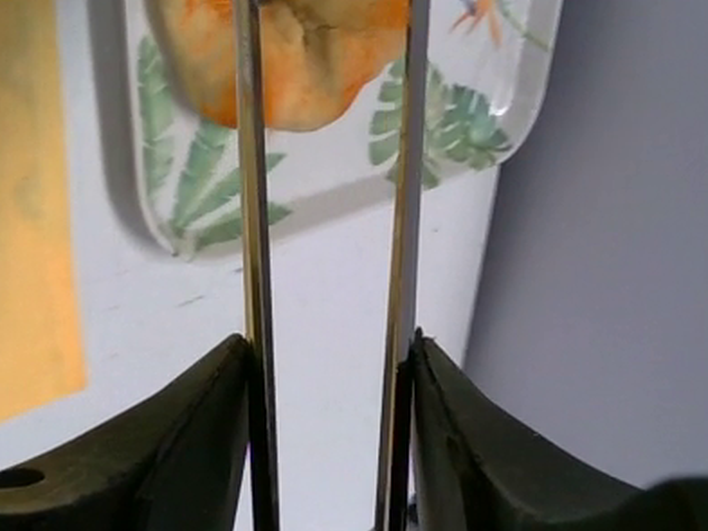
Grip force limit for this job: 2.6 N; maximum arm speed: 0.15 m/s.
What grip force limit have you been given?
My grip force limit is 2.6 N.

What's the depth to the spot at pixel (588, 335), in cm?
About 50.5 cm

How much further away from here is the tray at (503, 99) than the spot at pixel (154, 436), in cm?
About 37.5 cm

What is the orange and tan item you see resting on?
It is resting on a white tray decorated with green leaves.

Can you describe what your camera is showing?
Two long, thin metal gripper fingers extend over a white surface, where a leaf-patterned tray holds an orange and tan item, with a flat yellow-orange area off to the left.

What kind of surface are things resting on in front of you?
A flat white surface

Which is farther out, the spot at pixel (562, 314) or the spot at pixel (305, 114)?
The spot at pixel (562, 314)

